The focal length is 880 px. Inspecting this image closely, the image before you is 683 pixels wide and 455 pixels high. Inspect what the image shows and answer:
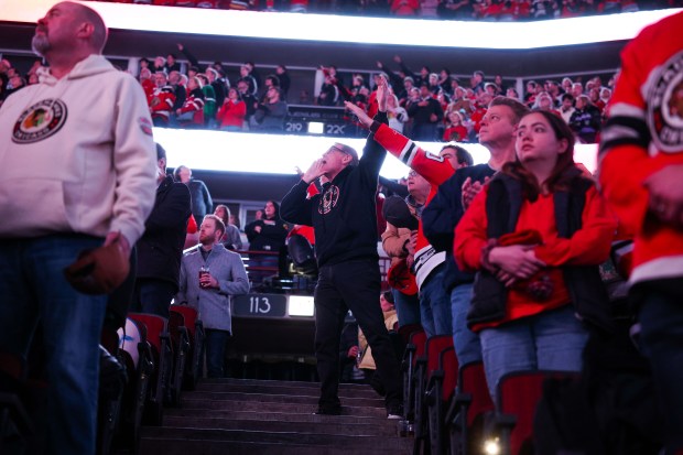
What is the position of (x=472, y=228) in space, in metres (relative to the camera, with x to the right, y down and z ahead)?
(0.42, 0.00, 2.81)

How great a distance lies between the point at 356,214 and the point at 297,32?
14.2 meters

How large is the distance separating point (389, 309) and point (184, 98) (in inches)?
331

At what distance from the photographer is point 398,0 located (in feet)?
61.6

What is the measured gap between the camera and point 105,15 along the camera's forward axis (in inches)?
719

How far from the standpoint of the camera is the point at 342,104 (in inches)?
626

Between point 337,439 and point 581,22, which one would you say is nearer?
point 337,439

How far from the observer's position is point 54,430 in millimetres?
2268

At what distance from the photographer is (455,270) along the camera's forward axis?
10.9 ft

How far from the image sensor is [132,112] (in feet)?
8.41

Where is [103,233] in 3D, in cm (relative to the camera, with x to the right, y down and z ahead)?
(-67, 2, 246)

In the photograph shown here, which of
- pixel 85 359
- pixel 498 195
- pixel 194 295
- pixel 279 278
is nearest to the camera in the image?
pixel 85 359

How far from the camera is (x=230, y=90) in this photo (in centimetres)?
1519

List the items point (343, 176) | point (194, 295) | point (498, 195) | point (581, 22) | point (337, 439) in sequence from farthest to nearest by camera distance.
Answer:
point (581, 22)
point (194, 295)
point (343, 176)
point (337, 439)
point (498, 195)

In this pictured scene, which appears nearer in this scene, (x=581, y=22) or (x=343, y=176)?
(x=343, y=176)

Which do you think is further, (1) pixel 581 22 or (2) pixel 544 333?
(1) pixel 581 22

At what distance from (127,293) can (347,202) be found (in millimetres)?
2511

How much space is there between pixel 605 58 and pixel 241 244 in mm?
11243

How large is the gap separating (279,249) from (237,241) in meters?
0.56

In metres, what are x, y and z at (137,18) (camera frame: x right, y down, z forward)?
(-4.26, -4.36, 18.33)

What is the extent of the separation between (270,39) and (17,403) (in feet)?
56.0

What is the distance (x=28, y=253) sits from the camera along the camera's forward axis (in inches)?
94.2

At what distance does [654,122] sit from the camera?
1.79 metres
